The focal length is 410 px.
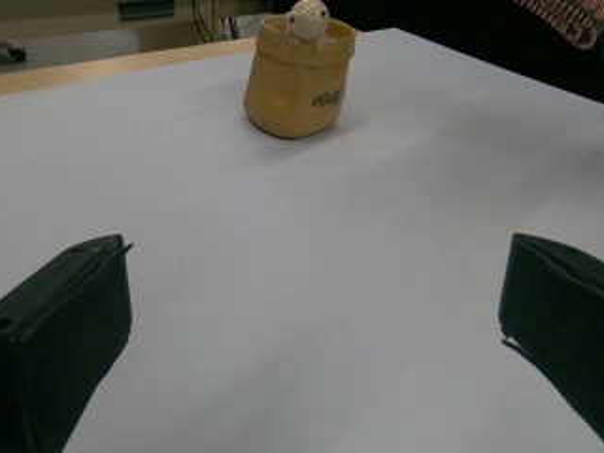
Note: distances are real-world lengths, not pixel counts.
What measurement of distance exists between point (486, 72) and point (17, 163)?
1.792ft

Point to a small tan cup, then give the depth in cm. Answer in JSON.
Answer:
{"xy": [301, 80], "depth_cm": 30.2}

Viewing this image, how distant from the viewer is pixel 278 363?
7.08 inches

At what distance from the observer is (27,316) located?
0.188 ft

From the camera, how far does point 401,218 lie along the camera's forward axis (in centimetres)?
27.8

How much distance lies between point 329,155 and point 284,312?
16.1 cm

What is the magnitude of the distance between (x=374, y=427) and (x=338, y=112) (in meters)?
0.26

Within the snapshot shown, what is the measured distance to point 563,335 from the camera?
80mm

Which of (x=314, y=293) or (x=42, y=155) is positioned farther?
(x=42, y=155)

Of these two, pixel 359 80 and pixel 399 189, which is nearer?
pixel 399 189

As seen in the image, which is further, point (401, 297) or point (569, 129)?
point (569, 129)

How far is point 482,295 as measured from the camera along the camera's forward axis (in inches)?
9.20

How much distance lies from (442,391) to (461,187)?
0.18 metres

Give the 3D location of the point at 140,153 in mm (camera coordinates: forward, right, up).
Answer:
(286, -116, 52)

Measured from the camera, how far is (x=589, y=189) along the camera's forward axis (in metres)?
0.35

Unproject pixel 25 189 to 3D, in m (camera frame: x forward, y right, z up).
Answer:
(0.237, -0.169, 0.022)

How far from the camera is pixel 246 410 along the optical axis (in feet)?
0.53

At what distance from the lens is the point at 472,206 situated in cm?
30.1
